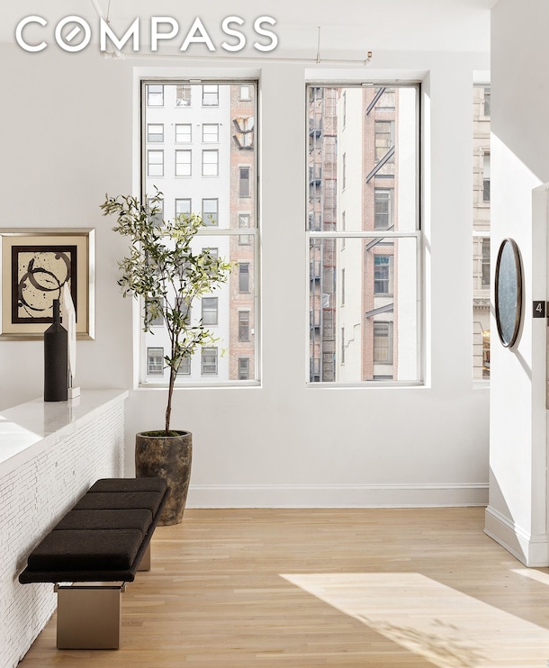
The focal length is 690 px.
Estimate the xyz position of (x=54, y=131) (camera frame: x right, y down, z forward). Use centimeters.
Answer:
(-155, -143, 489)

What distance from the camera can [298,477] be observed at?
5030mm

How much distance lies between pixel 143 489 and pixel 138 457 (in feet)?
3.29

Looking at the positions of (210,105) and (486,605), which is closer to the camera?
(486,605)

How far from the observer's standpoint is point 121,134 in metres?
4.93

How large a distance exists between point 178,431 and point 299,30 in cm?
285

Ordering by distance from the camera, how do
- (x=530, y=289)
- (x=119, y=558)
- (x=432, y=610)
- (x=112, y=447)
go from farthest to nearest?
(x=112, y=447)
(x=530, y=289)
(x=432, y=610)
(x=119, y=558)

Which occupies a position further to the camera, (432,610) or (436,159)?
(436,159)

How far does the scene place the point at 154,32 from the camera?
15.3ft

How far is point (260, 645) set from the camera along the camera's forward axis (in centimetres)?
283

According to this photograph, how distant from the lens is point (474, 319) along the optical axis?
5180mm

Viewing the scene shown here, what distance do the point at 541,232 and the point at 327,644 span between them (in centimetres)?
239

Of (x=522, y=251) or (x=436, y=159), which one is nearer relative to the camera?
(x=522, y=251)

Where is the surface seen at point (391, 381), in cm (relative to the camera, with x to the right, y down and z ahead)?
(87, 35, 521)

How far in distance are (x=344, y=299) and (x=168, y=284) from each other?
1.32 m

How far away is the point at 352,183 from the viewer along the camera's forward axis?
5.26 metres

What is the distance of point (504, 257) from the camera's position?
4.16 meters

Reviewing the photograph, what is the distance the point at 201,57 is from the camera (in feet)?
15.5

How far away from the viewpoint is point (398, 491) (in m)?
5.04

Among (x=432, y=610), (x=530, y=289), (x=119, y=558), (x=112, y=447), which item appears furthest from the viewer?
(x=112, y=447)

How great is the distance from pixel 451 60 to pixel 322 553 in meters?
3.56

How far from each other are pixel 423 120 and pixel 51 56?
274 centimetres

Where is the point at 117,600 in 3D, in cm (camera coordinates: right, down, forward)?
(-63, 106, 276)
